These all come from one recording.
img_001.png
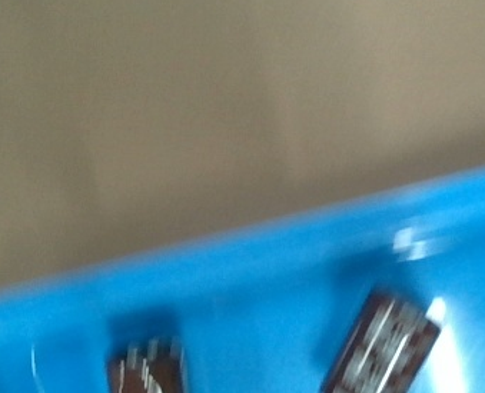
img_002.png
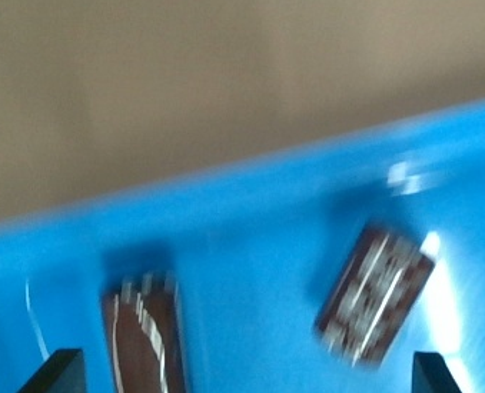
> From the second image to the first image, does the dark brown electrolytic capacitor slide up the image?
no
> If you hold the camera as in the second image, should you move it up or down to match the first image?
up
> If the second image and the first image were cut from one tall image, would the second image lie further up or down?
down
